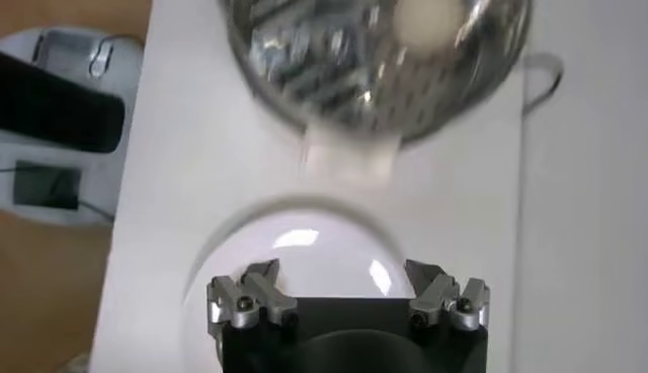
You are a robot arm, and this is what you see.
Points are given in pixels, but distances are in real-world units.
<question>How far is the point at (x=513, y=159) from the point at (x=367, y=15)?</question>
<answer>33.3 centimetres</answer>
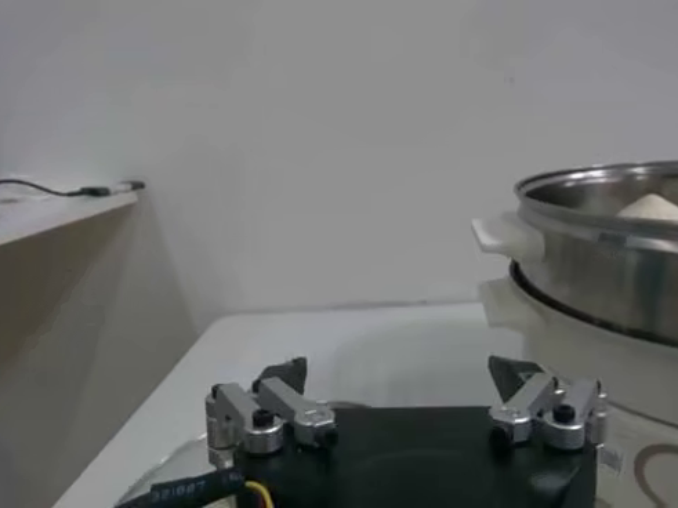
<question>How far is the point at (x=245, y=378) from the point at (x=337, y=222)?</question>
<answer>25.9 centimetres</answer>
